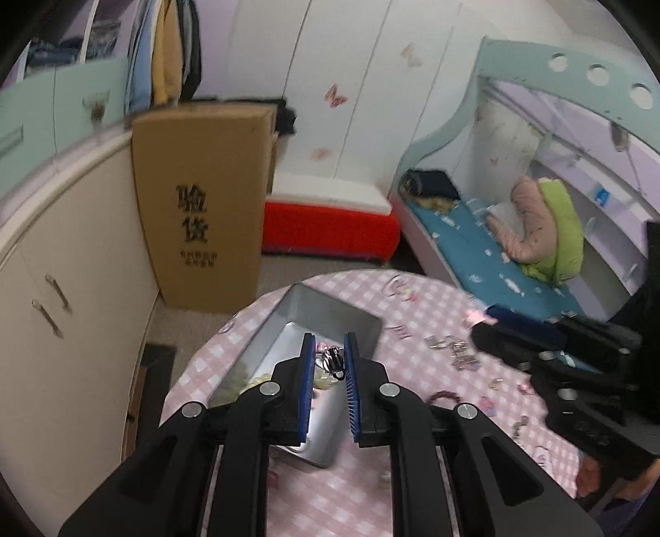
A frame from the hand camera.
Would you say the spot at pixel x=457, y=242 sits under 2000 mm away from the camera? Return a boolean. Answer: True
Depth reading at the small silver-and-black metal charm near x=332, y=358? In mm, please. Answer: 125 mm or so.
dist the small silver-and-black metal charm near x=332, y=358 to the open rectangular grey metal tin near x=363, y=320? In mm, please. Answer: About 115 mm apart.
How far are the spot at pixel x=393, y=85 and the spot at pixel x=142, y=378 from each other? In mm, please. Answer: Estimated: 1824 mm.
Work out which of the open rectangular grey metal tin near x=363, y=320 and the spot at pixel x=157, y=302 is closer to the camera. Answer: The open rectangular grey metal tin near x=363, y=320 is the nearer one.
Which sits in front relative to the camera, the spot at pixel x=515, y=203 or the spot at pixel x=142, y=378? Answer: The closer one is the spot at pixel x=142, y=378.
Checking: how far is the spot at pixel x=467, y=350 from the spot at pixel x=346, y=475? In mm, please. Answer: Estimated: 231 mm.
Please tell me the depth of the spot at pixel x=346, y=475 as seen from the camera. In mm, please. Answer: The depth is 173 mm.
